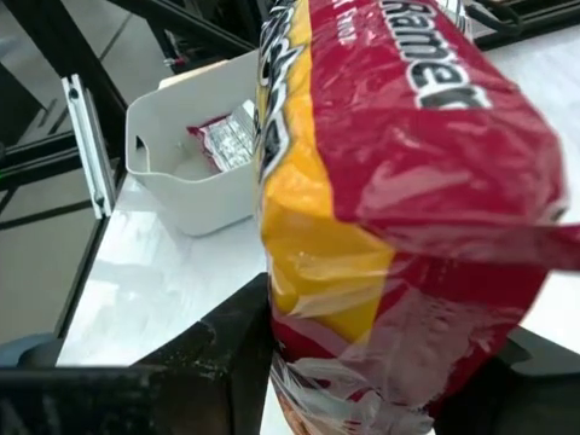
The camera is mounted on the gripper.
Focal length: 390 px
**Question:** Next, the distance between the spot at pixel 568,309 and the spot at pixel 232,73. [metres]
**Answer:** I'd say 0.333 metres.

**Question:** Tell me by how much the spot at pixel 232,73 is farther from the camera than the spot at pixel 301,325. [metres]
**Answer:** The spot at pixel 232,73 sits 0.311 metres further back.

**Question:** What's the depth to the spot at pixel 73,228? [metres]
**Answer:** It's 1.831 metres away.

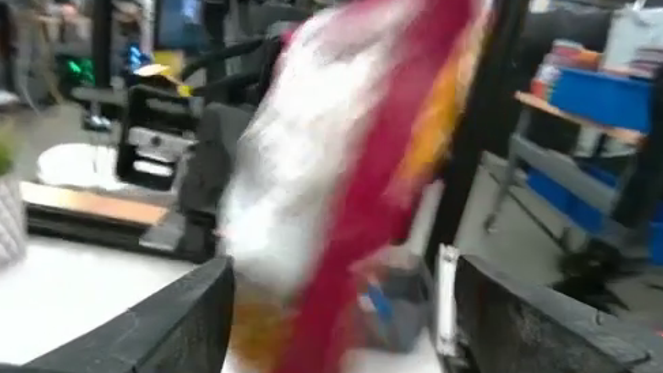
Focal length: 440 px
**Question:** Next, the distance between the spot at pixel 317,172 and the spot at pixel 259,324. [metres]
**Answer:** I'd say 0.041 metres.

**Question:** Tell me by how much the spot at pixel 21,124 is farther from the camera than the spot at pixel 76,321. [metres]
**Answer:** The spot at pixel 21,124 sits 3.016 metres further back.

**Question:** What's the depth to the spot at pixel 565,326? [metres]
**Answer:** It's 0.070 metres away.

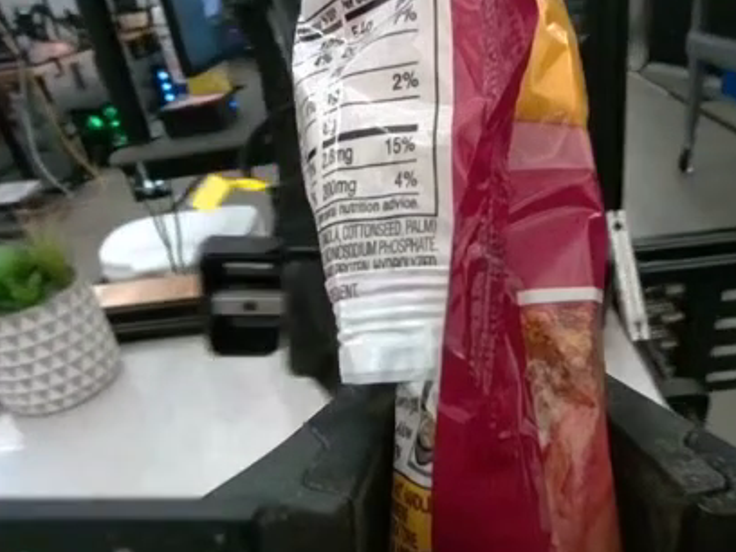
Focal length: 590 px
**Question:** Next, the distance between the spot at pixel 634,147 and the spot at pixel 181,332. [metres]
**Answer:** I'd say 3.567 metres.

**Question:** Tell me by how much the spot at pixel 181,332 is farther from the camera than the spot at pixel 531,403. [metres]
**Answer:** The spot at pixel 181,332 sits 0.711 metres further back.

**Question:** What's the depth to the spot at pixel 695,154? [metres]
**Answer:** It's 3.360 metres away.

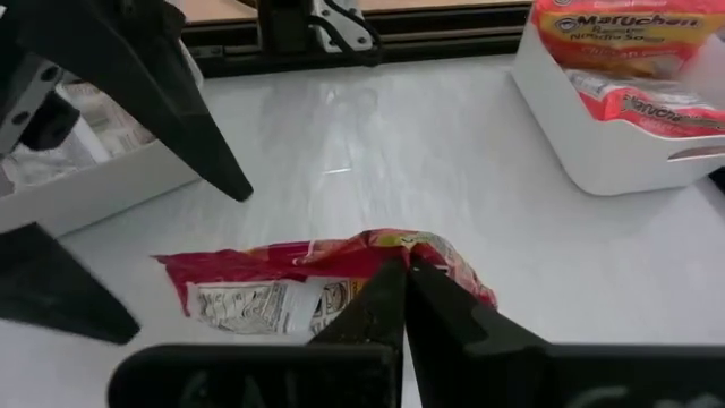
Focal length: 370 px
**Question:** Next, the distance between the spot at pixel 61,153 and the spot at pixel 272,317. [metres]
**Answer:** I'd say 0.234 metres.

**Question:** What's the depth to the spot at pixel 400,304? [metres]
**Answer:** It's 0.073 metres away.

